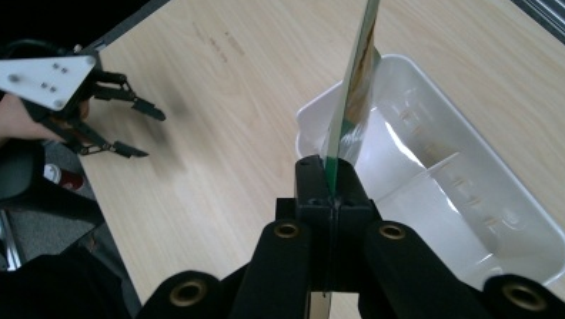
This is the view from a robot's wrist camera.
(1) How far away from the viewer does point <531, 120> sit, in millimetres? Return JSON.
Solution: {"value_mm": 342}
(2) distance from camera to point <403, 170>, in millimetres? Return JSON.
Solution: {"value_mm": 359}
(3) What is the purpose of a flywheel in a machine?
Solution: A flywheel stores rotational energy and helps to keep the machine's speed steady.
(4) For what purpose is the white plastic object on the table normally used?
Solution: Holding or sorting items
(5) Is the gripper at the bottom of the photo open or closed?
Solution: Closed, on a thin object
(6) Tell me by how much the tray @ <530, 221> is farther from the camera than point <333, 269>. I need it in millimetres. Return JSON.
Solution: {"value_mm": 180}
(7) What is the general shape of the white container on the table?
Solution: Rectangular with rounded corners
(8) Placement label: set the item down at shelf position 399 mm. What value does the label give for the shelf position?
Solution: 399 mm
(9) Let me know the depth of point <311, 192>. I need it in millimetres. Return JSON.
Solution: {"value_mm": 86}
